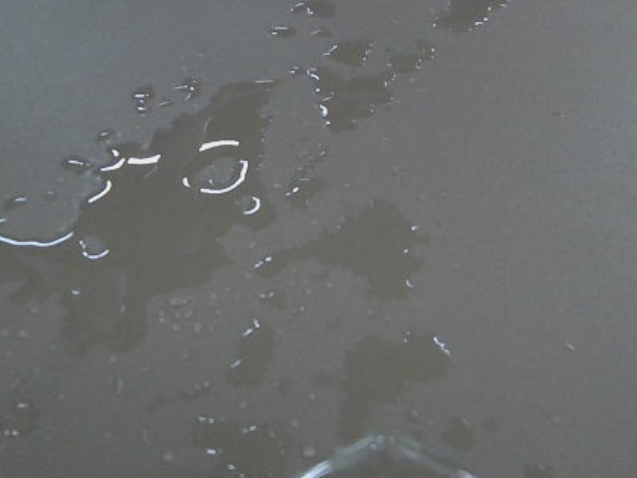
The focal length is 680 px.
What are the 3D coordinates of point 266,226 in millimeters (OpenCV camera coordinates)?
(-18, -4, 239)

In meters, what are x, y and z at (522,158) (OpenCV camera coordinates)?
(0.078, -0.031, 0.258)

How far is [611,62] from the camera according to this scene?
11.78 inches

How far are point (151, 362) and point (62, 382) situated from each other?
0.025 metres

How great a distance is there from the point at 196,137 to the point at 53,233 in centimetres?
6.7

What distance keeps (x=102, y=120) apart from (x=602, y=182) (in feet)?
0.651

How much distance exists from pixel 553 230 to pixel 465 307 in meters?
0.047

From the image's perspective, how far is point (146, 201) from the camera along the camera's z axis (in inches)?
9.84

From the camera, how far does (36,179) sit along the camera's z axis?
0.260 meters

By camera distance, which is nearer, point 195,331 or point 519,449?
point 519,449

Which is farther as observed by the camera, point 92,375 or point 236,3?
point 236,3

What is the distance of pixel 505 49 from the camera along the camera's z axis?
309mm

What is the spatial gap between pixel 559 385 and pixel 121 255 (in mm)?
145

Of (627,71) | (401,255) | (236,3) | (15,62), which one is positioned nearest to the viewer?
(401,255)

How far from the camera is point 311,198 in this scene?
0.248 meters

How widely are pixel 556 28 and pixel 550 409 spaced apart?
0.671 ft

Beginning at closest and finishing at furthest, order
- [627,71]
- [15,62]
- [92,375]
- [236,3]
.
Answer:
[92,375] < [627,71] < [15,62] < [236,3]

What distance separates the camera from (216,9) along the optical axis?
0.341 m

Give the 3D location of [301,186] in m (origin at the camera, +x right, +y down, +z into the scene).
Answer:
(-0.006, -0.019, 0.252)

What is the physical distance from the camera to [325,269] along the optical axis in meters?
0.225

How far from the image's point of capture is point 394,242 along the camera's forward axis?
0.231 m

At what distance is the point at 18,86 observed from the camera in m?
0.302
